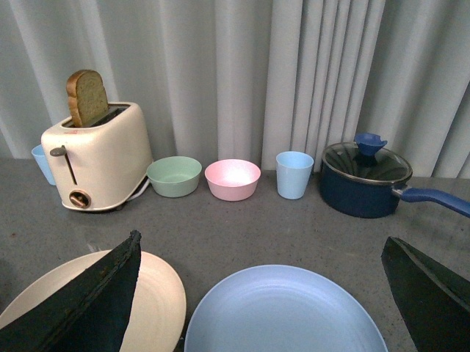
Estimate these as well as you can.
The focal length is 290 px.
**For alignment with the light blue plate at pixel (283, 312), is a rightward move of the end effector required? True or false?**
true

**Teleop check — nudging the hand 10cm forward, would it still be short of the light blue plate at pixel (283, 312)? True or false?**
true

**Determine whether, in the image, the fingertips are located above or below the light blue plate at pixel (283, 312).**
above

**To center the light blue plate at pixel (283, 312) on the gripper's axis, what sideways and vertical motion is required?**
right: 5.5cm / down: 27.4cm

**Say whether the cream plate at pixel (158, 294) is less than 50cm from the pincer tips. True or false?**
true

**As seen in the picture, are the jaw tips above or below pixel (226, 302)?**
above

